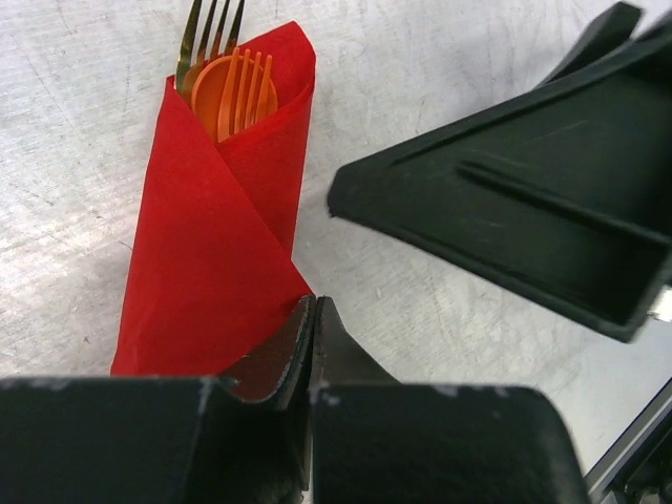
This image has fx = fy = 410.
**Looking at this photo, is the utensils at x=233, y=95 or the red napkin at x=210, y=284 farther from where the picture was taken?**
utensils

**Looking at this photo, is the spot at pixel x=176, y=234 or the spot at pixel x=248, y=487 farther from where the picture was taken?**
spot at pixel x=176, y=234

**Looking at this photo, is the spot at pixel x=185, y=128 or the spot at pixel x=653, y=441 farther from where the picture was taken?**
spot at pixel x=653, y=441

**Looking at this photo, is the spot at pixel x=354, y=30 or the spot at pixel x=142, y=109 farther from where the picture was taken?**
spot at pixel x=354, y=30

